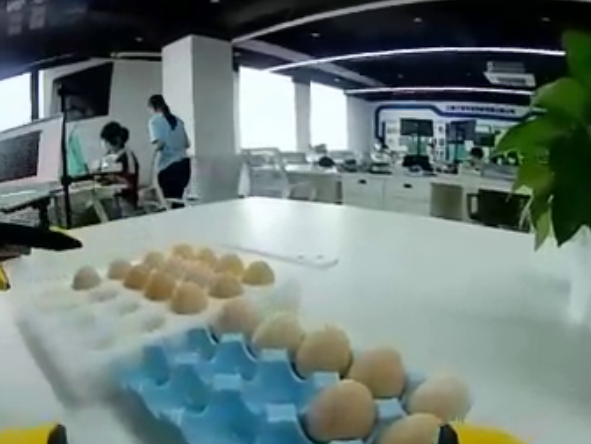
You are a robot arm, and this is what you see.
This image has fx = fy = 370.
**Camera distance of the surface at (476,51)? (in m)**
4.61 m

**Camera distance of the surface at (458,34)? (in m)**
3.94 m

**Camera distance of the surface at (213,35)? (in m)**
4.31 m

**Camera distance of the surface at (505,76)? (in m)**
5.17 m

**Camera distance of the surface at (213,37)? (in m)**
4.34 m

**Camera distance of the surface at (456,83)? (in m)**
5.61 m

